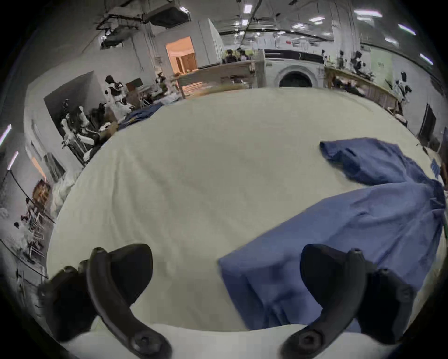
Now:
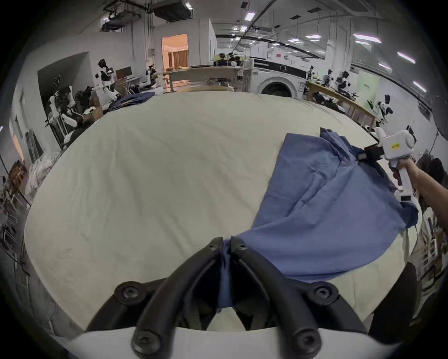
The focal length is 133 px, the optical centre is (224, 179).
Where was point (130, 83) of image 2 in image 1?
[143, 94]
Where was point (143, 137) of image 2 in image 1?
[141, 172]
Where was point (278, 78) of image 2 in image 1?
[294, 67]
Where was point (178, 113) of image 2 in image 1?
[184, 128]
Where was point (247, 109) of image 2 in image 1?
[269, 111]
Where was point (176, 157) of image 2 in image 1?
[177, 211]
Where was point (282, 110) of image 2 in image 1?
[312, 107]
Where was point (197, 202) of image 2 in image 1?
[208, 292]
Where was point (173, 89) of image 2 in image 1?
[184, 95]
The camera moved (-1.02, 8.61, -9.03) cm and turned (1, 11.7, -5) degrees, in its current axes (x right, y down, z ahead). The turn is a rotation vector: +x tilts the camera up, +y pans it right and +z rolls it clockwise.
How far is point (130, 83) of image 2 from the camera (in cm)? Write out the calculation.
In image 1: (143, 94)
Lens distortion: too large to triangulate
Depth by eye ≈ 250.9 cm
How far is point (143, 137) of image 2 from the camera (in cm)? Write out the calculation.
In image 1: (141, 172)
Lens distortion: too large to triangulate
Depth by eye ≈ 31.0 cm
